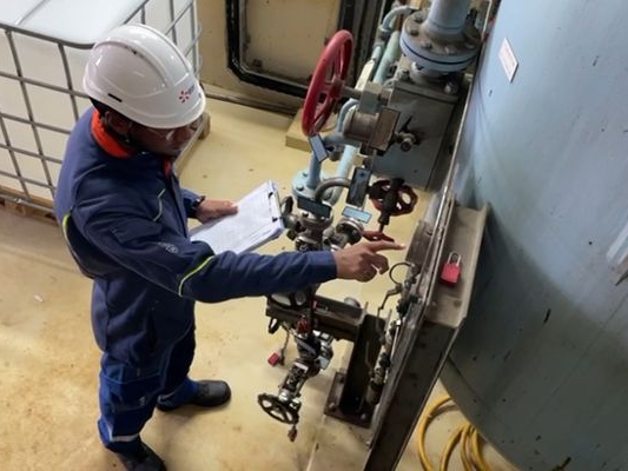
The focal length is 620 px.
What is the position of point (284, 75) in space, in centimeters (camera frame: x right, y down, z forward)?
(-12, -64, 251)

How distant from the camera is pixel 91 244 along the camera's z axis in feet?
3.51

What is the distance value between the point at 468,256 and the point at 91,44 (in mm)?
1062

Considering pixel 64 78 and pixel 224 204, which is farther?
pixel 64 78

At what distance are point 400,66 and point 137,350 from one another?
738 millimetres

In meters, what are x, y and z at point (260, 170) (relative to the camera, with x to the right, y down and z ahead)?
(-0.19, -0.24, 2.26)

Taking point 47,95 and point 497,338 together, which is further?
point 47,95

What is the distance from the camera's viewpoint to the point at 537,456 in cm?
100

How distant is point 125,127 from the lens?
0.99 meters

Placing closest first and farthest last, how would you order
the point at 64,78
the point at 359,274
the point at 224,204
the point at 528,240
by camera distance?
1. the point at 528,240
2. the point at 359,274
3. the point at 224,204
4. the point at 64,78

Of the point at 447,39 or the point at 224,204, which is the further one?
the point at 224,204

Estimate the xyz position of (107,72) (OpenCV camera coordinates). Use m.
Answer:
(-0.32, -0.25, 0.96)

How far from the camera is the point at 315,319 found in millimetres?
1324

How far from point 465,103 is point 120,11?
99cm

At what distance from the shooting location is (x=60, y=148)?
5.91 ft

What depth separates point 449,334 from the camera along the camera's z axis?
2.63ft

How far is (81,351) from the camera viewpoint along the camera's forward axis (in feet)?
5.53

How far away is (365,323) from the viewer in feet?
4.42

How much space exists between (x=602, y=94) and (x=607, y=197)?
111 mm

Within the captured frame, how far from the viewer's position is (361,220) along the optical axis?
1329mm

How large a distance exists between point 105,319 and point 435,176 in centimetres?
72

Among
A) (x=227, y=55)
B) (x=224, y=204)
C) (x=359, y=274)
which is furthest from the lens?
(x=227, y=55)

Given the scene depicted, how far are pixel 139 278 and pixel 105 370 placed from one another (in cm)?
29
